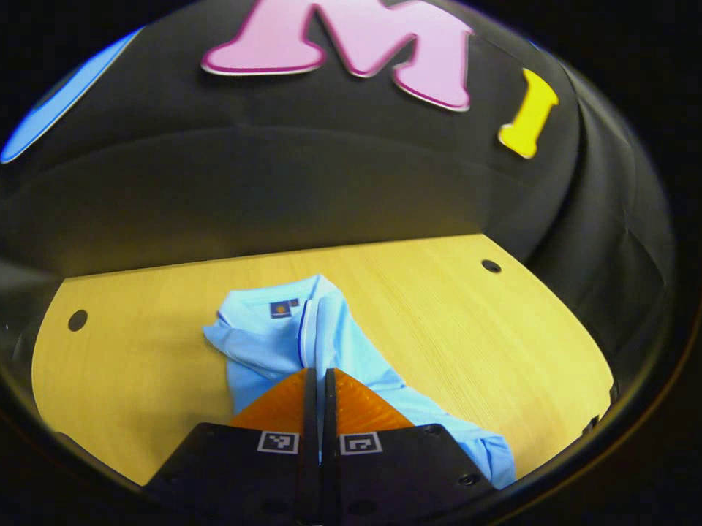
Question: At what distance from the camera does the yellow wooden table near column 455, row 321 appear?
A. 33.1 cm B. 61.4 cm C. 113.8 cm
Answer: A

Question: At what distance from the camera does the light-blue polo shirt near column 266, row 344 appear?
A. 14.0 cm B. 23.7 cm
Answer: B

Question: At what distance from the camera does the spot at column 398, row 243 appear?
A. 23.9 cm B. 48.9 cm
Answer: B

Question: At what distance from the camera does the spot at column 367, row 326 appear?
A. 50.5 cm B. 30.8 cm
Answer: B

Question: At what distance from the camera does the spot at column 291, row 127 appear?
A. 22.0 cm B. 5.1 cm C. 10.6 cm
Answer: A

